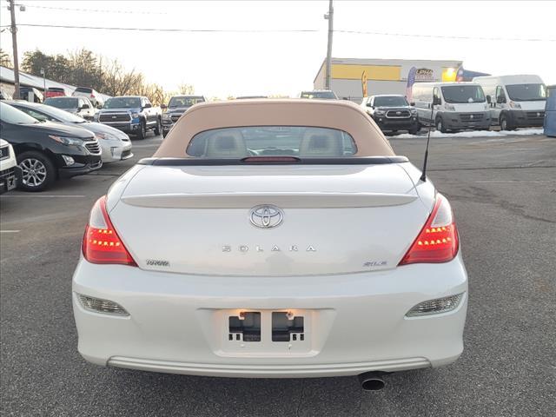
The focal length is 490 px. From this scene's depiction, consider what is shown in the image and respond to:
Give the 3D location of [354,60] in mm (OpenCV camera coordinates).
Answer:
(7676, -14956, 49625)

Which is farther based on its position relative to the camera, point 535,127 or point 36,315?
point 535,127

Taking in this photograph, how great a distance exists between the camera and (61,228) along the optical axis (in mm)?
6191

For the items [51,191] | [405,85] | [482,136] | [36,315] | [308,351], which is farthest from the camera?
[405,85]

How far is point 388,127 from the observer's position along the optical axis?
22.2 meters

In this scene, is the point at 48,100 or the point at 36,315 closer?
the point at 36,315

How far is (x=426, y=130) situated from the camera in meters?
24.5

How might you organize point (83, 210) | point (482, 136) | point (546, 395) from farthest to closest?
point (482, 136) → point (83, 210) → point (546, 395)

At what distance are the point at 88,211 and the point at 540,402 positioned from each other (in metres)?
6.33

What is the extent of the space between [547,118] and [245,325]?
20.7m

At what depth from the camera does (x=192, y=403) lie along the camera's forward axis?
2520 millimetres

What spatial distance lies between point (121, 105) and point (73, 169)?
12500 mm

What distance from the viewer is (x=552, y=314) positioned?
3.54m

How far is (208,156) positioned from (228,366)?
156 centimetres

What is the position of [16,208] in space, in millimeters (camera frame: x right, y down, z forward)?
(-4117, -7, 7750)

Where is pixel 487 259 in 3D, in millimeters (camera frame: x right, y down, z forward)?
(2019, 489, 4730)

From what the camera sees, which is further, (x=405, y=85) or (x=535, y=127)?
(x=405, y=85)

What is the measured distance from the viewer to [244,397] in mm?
2562

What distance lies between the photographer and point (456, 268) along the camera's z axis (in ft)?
7.35

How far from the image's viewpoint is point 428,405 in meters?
2.48

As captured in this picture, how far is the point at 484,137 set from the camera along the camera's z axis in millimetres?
20125

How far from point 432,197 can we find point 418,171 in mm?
490

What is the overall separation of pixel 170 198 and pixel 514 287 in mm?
3100
